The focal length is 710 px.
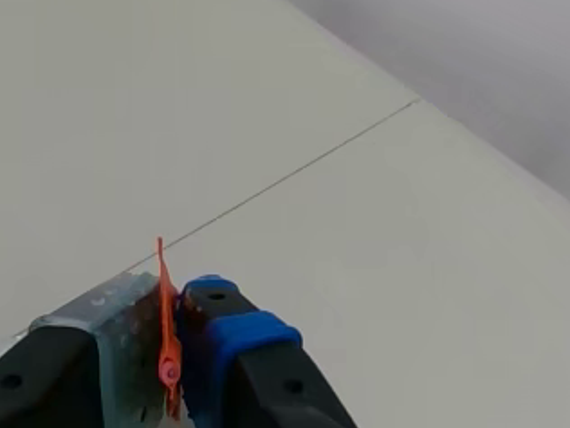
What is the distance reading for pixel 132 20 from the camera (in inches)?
18.33

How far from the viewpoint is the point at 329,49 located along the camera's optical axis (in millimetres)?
501

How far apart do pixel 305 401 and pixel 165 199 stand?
0.935 ft

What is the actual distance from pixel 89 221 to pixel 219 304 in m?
0.243

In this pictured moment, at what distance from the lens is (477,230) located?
40.9 cm

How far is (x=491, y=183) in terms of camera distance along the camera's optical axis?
44.2 centimetres

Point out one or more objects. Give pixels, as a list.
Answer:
- orange handle [170, 333]

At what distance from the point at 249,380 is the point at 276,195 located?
29.7 cm

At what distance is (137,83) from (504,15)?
313mm

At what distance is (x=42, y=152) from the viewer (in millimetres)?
364

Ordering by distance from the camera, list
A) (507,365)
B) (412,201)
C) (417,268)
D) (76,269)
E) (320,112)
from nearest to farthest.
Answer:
(76,269) < (507,365) < (417,268) < (412,201) < (320,112)

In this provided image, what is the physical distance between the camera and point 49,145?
1.212ft

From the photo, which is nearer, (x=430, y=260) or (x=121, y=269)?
(x=121, y=269)

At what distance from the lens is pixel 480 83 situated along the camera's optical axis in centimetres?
61.8

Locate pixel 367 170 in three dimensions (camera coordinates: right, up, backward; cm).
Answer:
(4.7, 2.5, -42.0)

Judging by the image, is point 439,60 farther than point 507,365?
Yes

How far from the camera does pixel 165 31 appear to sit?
1.531 feet

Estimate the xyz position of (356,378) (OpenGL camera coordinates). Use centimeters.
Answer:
(3.2, -7.4, -31.7)
